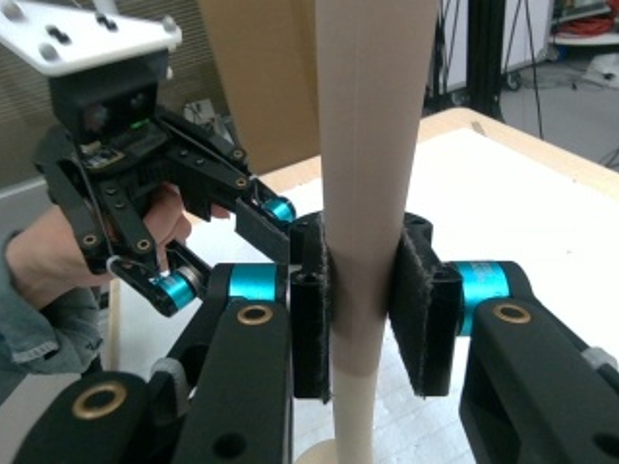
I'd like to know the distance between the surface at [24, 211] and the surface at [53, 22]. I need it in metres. approx. 2.359m
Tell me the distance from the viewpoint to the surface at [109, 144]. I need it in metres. approx. 0.209m
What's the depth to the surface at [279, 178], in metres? approx. 0.619m
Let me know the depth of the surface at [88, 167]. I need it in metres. approx. 0.197m
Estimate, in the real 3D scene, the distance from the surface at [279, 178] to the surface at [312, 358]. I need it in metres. approx. 0.550m
